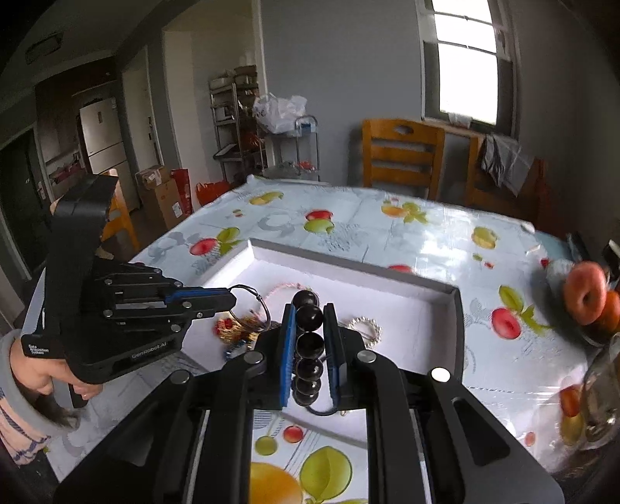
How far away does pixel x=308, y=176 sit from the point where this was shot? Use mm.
1214mm or so.
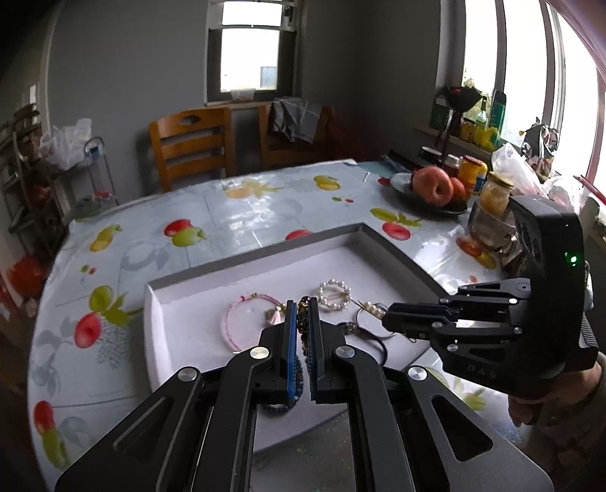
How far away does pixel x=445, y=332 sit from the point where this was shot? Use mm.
127mm or so.
